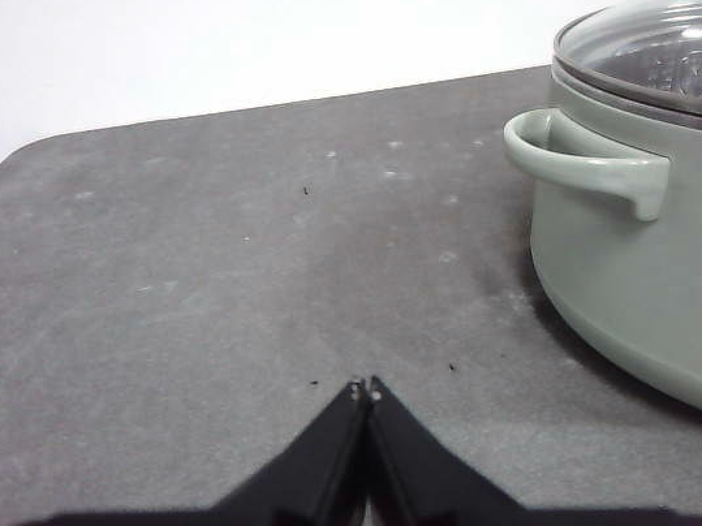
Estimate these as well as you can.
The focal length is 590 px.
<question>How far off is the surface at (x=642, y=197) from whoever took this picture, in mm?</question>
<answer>around 209 millimetres</answer>
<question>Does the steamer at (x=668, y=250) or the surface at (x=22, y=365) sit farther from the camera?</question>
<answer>the surface at (x=22, y=365)</answer>
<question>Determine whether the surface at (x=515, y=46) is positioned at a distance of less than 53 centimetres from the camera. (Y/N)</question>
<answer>N</answer>
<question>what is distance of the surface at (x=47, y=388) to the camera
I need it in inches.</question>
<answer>around 12.9 inches</answer>
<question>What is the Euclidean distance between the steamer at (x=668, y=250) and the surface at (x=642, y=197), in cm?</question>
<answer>around 2.3 centimetres</answer>
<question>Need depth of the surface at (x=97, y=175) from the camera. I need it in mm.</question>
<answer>around 609 millimetres</answer>
